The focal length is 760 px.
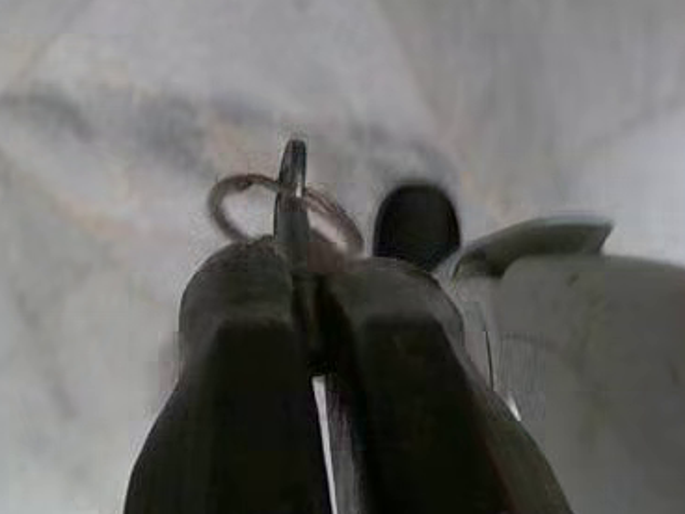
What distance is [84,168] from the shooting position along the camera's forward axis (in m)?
0.614

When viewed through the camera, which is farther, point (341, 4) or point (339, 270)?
point (341, 4)

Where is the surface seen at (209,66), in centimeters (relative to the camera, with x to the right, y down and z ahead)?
(-11.0, -15.7, 61.1)

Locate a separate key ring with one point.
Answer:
(242,181)

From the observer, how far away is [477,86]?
622 millimetres

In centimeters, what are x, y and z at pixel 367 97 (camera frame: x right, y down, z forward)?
(2.0, -13.0, 61.9)

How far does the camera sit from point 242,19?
0.610 m

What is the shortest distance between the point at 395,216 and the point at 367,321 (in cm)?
54.7

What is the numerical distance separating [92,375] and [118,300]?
0.226ft

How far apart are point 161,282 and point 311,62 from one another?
0.221m

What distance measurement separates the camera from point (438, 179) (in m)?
0.627

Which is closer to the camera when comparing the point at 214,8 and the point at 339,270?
the point at 339,270

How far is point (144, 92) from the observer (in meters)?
0.611

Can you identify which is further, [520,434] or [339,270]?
[339,270]

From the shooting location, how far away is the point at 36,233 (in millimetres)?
617

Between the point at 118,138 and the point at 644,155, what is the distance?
0.428m

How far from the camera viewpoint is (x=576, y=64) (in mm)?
624

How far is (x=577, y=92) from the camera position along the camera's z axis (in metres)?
0.626
